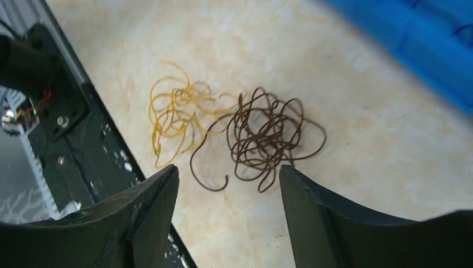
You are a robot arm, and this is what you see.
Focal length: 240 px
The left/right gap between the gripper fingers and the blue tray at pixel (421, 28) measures 12.9 centimetres right.
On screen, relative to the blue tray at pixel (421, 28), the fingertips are lower.
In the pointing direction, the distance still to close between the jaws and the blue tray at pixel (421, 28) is 7.8 centimetres.
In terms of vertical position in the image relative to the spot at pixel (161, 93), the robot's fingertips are further down.
